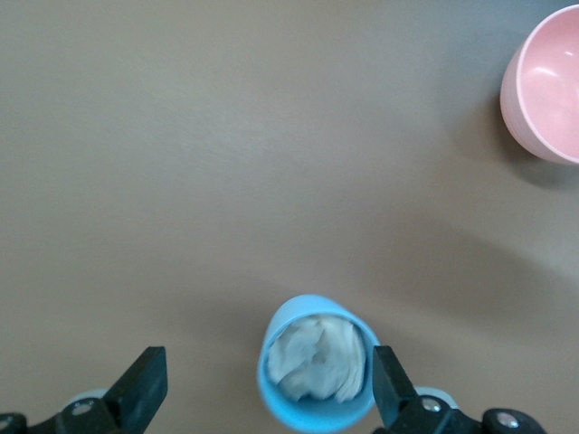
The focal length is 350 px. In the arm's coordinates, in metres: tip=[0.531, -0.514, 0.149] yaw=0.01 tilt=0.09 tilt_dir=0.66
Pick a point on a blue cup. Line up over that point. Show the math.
Blue cup: at (310, 415)
Where the gripper would land: (268, 284)
Offset right in the picture ≈ 0.026 m
Offset up in the picture ≈ -0.072 m
Picture right, in the arm's axes = (cos(yaw), sin(yaw)) = (cos(0.01), sin(0.01)) = (1.000, 0.010)
Picture up, in the arm's axes = (-sin(yaw), cos(yaw)) = (-0.010, 1.000)
Move = offset right · picture right + offset up · picture up = 0.026 · (1.000, 0.010) + (-0.072) · (-0.010, 1.000) = (0.027, -0.072) m
Goal = tip + move = (0.531, -0.514) + (0.027, -0.072) = (0.558, -0.586) m
Length of the move = √(0.027² + (-0.072)²) = 0.077 m
Already lined up (within 0.02 m)? 0.077 ≥ 0.02, so no
